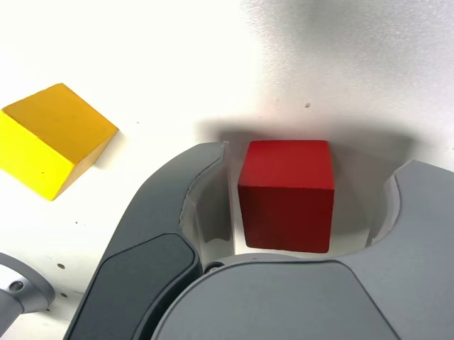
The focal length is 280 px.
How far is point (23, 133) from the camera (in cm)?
12.8
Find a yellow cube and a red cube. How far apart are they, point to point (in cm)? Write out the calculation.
Yellow cube: pixel (53, 138), depth ≈ 13.4 cm
Red cube: pixel (287, 195), depth ≈ 11.6 cm
Offset in the image plane ≈ 11.3 cm
Depth offset = 13.4 − 11.6 = 1.8 cm
Straight-line distance = √(offset in the image plane² + depth offset²) = √(11.3² + 1.8²) = 11.4 cm
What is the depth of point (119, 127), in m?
0.165
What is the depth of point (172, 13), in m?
0.122
